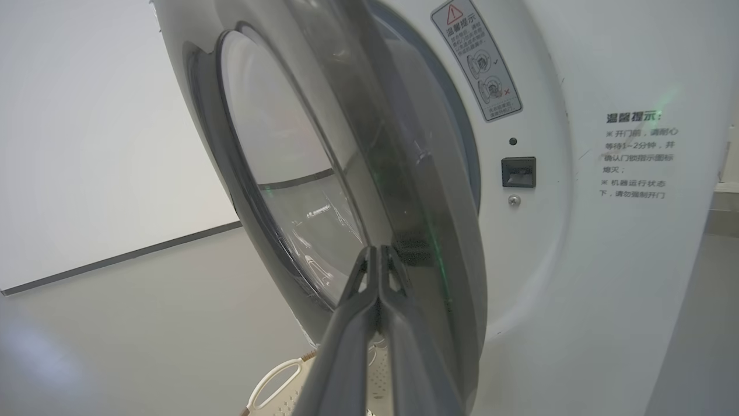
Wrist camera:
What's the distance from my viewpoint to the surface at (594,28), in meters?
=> From the viewpoint of this photo, the surface at (594,28) is 0.115 m away.
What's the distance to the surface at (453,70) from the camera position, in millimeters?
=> The distance from the camera to the surface at (453,70) is 175 mm.
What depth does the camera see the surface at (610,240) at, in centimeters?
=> Relative to the camera, the surface at (610,240) sits at a depth of 14.7 cm.
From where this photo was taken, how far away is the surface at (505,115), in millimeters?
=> The surface at (505,115) appears at a camera distance of 168 mm.
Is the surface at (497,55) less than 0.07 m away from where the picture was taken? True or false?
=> False.
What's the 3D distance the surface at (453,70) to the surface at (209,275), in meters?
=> As the crow flies, the surface at (453,70) to the surface at (209,275) is 1.252 m.
